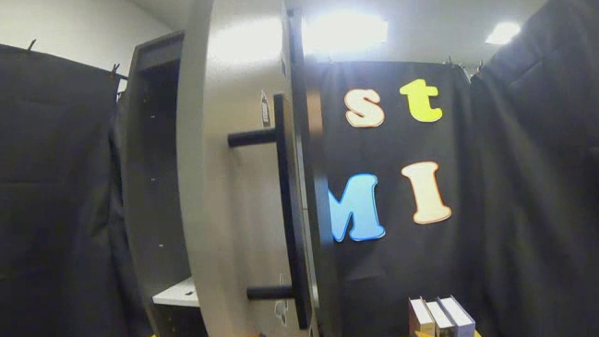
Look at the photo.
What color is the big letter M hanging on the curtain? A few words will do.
Bright blue
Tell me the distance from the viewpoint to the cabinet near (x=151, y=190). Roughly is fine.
about 62 cm
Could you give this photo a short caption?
Open cabinet door beside letters on black curtains
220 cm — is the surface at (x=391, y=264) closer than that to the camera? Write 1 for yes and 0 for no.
1
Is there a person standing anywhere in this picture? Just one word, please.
No
